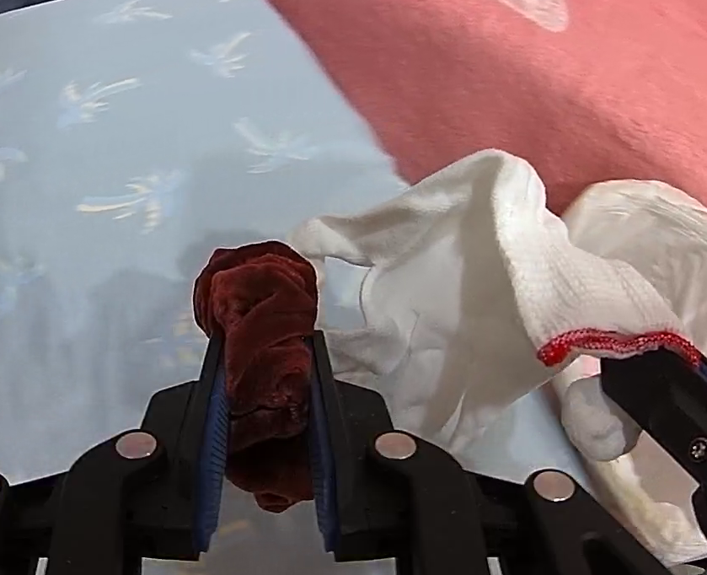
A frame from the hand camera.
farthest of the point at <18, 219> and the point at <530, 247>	the point at <18, 219>
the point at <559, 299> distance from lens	10.7 centimetres
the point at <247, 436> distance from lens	10.9 centimetres
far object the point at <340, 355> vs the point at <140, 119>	the point at <140, 119>
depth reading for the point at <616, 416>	12.6 centimetres
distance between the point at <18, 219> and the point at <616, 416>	27.2 centimetres
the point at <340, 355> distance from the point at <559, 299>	6.2 centimetres
